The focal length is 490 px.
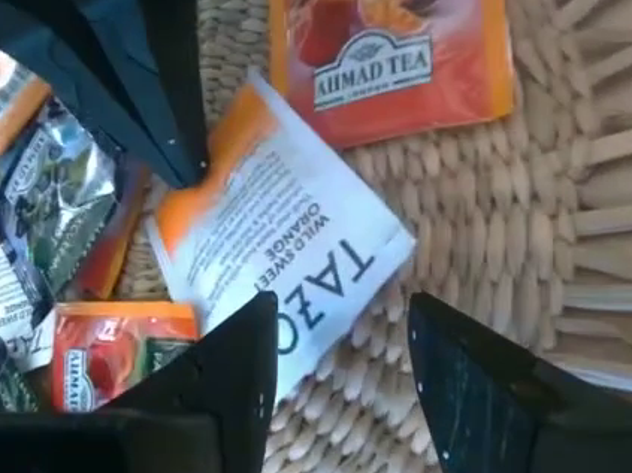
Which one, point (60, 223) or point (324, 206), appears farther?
point (60, 223)

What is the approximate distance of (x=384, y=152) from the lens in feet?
0.410

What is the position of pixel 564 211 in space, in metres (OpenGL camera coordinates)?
(0.052, 0.005, -0.103)

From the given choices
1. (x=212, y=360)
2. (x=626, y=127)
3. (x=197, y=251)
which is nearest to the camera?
(x=212, y=360)

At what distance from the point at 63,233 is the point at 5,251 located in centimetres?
4.1

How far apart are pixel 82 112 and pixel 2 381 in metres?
0.115

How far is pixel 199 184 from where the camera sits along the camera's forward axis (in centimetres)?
14.4

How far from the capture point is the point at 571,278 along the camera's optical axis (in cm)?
10.0

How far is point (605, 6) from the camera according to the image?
10.6 centimetres

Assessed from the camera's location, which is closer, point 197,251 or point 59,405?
point 197,251

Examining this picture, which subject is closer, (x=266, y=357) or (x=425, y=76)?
(x=266, y=357)

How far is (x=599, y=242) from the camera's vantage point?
0.099 meters

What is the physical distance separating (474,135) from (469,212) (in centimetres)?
1.8

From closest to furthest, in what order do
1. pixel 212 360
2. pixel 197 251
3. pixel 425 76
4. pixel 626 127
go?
pixel 212 360, pixel 626 127, pixel 425 76, pixel 197 251

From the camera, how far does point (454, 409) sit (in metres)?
0.086

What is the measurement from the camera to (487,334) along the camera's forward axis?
86 mm

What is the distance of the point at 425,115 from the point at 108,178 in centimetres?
10.4

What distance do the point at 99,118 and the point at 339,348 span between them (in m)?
0.089

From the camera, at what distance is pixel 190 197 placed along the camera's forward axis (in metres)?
0.146

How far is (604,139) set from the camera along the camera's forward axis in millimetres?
101

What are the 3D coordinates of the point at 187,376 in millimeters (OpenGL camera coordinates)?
(-18, -20, -67)

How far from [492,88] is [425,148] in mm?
20

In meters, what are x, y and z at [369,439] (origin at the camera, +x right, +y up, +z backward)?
(0.013, -0.048, -0.114)
